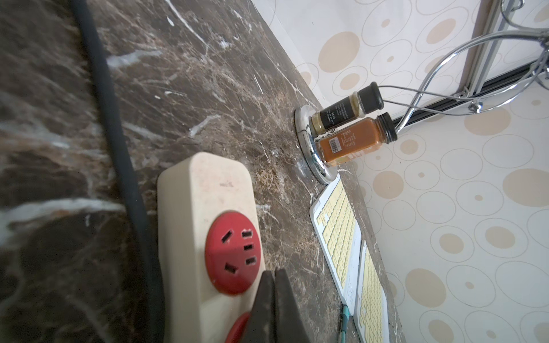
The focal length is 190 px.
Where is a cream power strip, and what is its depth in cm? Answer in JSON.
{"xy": [212, 272], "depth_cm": 8.0}
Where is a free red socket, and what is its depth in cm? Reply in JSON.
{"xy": [233, 247], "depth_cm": 9.1}
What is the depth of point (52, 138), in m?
0.07
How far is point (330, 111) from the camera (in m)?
0.32
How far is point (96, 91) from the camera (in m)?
0.09
